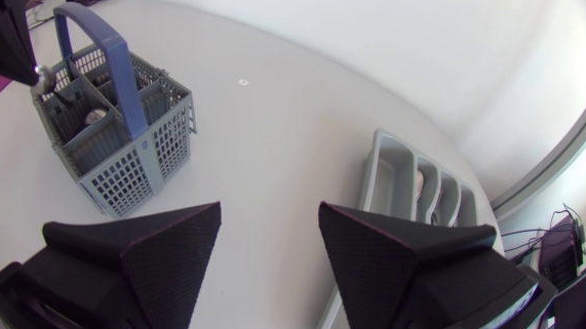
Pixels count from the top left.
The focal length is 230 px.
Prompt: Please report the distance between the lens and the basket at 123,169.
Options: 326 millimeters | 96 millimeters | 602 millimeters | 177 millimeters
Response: 177 millimeters

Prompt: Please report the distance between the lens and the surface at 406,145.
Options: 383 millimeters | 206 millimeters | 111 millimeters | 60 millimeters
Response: 383 millimeters

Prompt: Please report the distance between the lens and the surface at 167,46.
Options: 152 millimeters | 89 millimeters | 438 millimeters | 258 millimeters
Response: 438 millimeters

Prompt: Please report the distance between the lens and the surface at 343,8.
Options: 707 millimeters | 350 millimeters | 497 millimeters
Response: 497 millimeters

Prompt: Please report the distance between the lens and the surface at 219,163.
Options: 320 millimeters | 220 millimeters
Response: 320 millimeters

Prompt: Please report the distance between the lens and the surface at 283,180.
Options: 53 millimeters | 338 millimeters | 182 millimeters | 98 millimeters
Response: 338 millimeters

